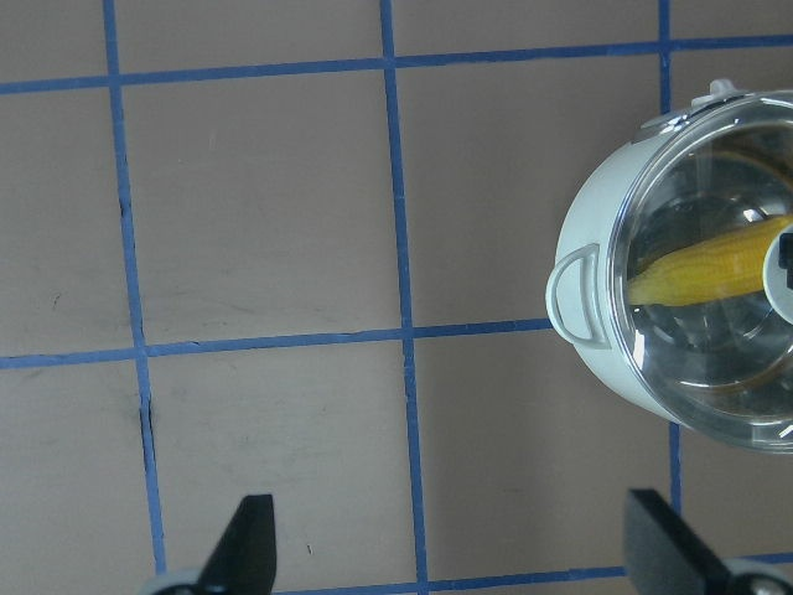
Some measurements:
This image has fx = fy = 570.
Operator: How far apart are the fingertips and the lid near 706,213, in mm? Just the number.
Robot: 406
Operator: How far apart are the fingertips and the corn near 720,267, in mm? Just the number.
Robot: 352
